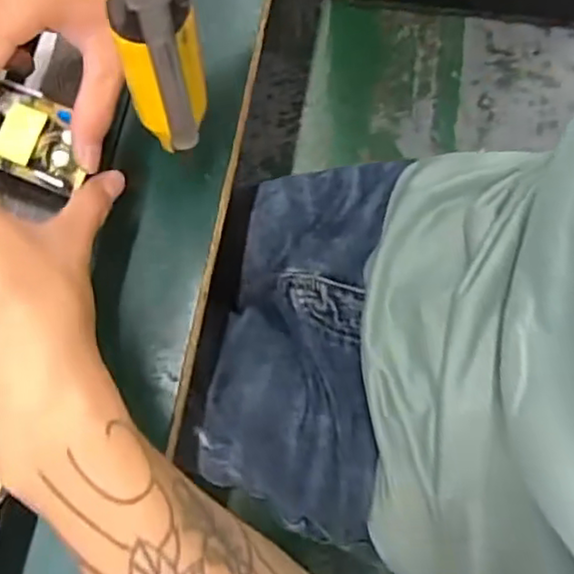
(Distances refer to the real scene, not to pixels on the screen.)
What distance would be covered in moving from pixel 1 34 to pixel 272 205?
1.108 feet

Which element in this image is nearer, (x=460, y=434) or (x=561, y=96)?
(x=460, y=434)

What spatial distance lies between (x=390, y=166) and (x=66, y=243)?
0.358 metres

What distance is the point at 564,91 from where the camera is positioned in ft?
4.067

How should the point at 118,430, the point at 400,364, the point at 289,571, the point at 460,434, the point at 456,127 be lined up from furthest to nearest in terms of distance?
the point at 456,127, the point at 400,364, the point at 460,434, the point at 289,571, the point at 118,430

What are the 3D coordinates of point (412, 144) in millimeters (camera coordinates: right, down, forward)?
(226, -271, 1199)

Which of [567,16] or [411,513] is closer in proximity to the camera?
[411,513]

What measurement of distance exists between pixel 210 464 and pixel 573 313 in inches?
11.33

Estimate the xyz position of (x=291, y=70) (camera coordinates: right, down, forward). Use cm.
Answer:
(0.7, -43.7, 122.7)

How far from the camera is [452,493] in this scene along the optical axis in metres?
0.427

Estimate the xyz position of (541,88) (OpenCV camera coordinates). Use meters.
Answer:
(0.469, -0.383, 1.246)

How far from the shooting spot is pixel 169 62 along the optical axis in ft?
0.733

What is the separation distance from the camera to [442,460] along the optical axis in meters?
0.430

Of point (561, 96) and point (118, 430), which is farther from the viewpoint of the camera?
point (561, 96)

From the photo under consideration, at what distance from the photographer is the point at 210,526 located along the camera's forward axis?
0.864 ft

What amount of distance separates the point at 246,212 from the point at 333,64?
784 mm

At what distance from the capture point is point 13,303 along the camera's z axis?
235 millimetres

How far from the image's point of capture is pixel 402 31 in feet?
4.086

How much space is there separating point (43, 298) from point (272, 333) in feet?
0.914

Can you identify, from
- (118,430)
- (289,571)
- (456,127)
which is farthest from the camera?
(456,127)

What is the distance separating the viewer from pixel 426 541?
19.04 inches

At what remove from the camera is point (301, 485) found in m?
0.502

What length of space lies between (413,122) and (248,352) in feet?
2.771
